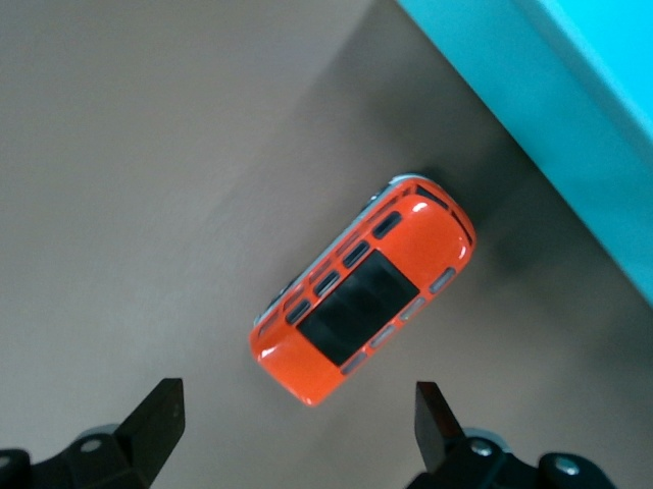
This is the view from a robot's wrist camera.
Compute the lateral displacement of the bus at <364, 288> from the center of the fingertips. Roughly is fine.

right: 1 inch

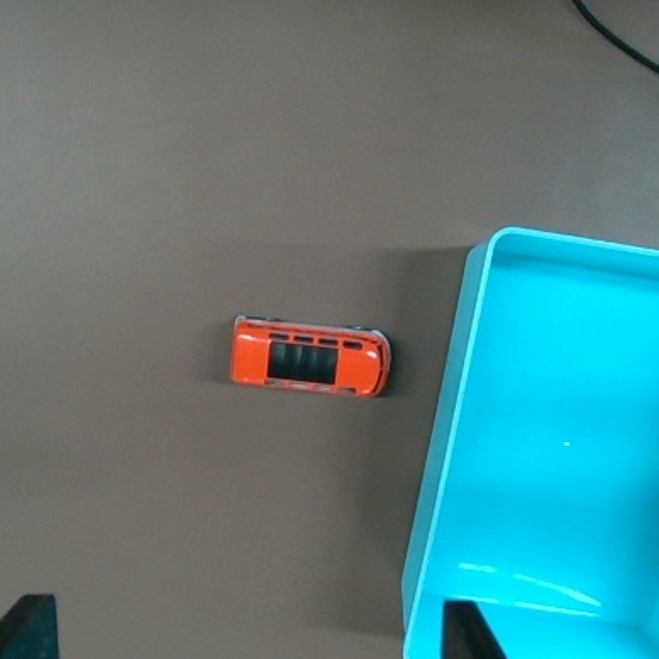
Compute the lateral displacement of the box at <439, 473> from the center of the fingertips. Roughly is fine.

right: 4 inches

